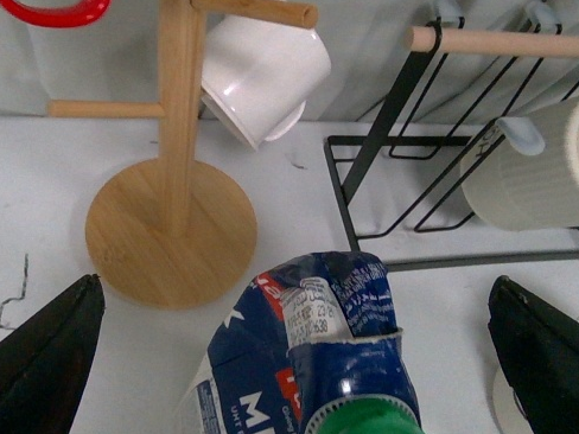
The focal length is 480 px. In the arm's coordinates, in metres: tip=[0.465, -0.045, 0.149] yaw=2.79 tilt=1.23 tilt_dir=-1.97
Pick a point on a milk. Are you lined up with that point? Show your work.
Milk: pixel (333, 352)
Spot straight below the gripper: (218, 419)
Offset right in the picture ≈ 0.018 m
Offset up in the picture ≈ -0.005 m, after correcting for the viewing angle (in raw pixels, the point is above the landing spot)
Picture right, in the arm's axes = (cos(yaw), sin(yaw)) = (cos(2.79), sin(2.79)) = (-0.939, 0.344)
Picture up, in the arm's axes = (-sin(yaw), cos(yaw)) = (-0.344, -0.939)
Move = offset right * picture right + offset up * picture up = 0.018 * (-0.939, 0.344) + (-0.005) * (-0.344, -0.939) = (-0.015, 0.011) m
New position = tip + move = (0.465, -0.045) + (-0.015, 0.011) = (0.450, -0.034) m
Distance to move = sqrt((-0.015)^2 + 0.011^2) = 0.019 m
Lined up (within 0.02 m)? 0.019 < 0.02, so yes
